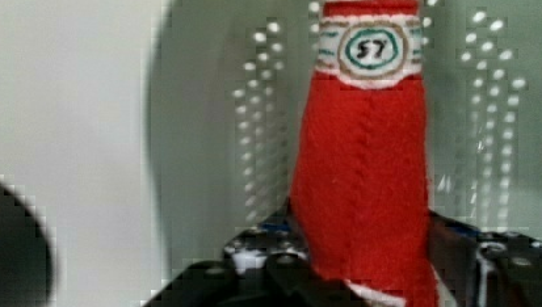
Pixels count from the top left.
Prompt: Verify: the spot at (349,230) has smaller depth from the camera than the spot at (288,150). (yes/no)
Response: yes

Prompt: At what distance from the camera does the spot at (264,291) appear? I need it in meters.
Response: 0.104 m

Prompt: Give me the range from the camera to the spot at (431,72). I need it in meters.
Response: 0.184 m

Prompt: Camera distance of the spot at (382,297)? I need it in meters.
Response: 0.138 m

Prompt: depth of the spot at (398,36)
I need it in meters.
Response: 0.131 m

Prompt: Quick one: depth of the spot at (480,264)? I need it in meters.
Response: 0.117 m

